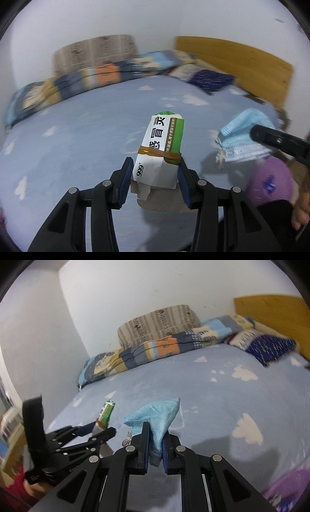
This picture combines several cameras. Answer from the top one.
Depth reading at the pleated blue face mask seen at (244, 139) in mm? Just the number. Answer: 99
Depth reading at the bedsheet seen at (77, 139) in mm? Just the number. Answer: 353
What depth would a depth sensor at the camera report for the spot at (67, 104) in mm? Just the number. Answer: 587
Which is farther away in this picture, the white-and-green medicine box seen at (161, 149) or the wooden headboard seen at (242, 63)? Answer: wooden headboard
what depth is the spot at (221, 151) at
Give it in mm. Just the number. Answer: 111
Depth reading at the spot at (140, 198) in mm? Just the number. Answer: 97
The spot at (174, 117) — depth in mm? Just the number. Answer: 112
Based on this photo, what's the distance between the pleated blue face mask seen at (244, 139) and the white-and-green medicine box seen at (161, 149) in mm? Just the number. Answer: 88
